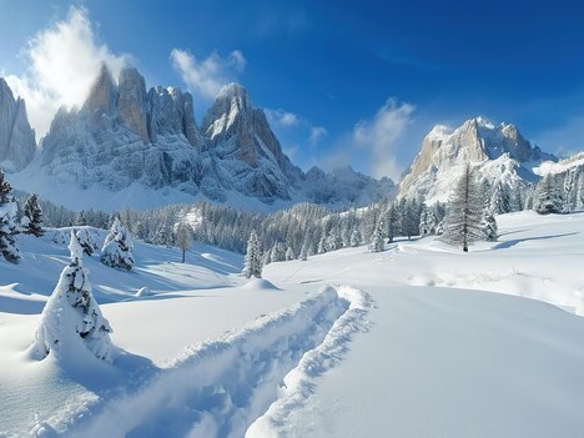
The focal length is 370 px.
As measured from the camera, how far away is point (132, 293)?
23.9m

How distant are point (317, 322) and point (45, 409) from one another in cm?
896

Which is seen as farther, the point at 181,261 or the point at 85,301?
the point at 181,261

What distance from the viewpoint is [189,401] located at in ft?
21.1

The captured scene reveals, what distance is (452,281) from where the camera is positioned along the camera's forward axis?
25.1 meters

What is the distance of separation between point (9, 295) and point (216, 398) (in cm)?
1157

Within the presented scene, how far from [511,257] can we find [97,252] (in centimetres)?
4676

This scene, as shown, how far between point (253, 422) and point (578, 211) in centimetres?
6973

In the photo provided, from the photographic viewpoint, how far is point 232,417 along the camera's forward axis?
20.8 feet

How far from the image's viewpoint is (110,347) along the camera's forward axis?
244 inches

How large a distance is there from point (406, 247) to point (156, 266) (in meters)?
34.5

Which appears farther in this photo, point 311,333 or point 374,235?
point 374,235

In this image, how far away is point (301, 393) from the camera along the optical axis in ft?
20.4

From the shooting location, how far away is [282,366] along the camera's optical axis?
8.51m

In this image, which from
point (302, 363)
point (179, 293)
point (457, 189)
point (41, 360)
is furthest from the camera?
point (457, 189)

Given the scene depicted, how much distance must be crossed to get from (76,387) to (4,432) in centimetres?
124

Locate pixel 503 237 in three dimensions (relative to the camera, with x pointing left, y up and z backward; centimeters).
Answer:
(-2329, -209, -4338)

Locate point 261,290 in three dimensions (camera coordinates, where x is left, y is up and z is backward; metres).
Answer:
(1.55, -3.50, -18.00)

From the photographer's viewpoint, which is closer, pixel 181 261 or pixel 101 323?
pixel 101 323

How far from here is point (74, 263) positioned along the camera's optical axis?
19.8 feet

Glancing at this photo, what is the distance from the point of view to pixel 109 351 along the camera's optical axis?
613 cm

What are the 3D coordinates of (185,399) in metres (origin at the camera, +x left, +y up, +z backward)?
(1.91, -3.23, -6.39)

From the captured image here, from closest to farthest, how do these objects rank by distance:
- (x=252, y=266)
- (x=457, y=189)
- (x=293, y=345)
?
(x=293, y=345)
(x=457, y=189)
(x=252, y=266)
